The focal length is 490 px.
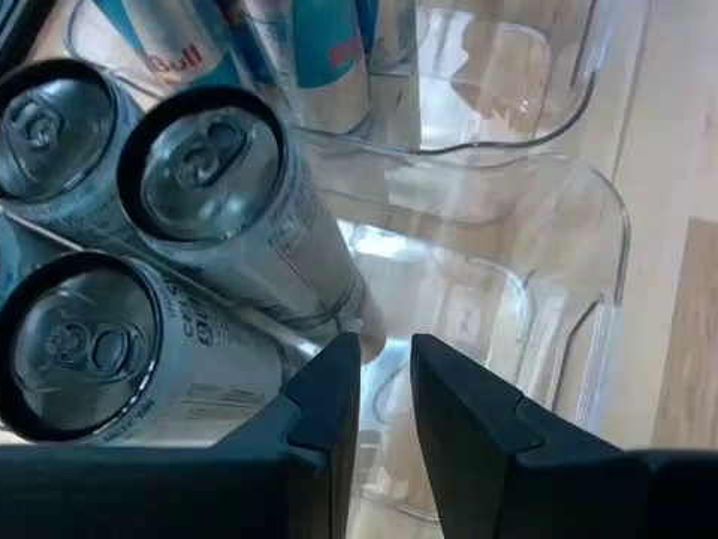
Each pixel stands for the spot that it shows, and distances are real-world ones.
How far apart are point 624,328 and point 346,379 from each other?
238mm

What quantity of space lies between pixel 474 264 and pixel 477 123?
9.4cm

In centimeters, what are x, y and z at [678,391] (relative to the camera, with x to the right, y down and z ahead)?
(16.6, 6.3, 25.5)

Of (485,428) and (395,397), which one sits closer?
(485,428)

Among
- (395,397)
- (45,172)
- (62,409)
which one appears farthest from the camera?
(395,397)

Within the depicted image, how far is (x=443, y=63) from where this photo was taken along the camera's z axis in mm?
329

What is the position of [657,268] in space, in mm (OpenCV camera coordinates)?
(166, 0, 274)

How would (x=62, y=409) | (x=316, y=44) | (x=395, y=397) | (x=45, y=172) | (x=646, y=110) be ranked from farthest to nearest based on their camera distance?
(x=646, y=110)
(x=395, y=397)
(x=316, y=44)
(x=45, y=172)
(x=62, y=409)

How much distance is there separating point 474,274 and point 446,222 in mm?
37

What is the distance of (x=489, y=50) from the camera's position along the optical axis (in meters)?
0.327

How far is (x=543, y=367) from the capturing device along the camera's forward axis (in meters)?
0.267

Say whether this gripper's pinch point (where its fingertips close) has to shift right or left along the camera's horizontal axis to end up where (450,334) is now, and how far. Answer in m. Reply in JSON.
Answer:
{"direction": "right", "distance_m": 0.046}

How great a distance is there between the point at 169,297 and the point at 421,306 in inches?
6.86

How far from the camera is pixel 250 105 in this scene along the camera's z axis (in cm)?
14.3

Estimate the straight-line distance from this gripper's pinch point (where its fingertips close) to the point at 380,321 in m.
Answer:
0.176

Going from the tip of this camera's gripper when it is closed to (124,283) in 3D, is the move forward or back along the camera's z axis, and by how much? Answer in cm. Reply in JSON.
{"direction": "forward", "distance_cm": 2.7}

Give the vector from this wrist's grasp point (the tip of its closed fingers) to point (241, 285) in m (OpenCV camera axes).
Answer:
(-0.046, -0.015, 0.054)

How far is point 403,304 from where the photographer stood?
28.7 centimetres

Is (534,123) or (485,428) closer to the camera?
(485,428)

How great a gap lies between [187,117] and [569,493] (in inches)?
5.50

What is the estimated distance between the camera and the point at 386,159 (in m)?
0.314

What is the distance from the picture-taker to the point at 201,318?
149mm

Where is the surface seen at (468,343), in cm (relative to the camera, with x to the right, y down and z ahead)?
(6.2, 4.2, 27.6)

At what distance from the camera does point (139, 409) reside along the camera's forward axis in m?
0.127

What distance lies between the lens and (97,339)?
0.130 metres

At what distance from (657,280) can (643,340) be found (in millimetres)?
35

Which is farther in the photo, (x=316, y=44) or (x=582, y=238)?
(x=582, y=238)
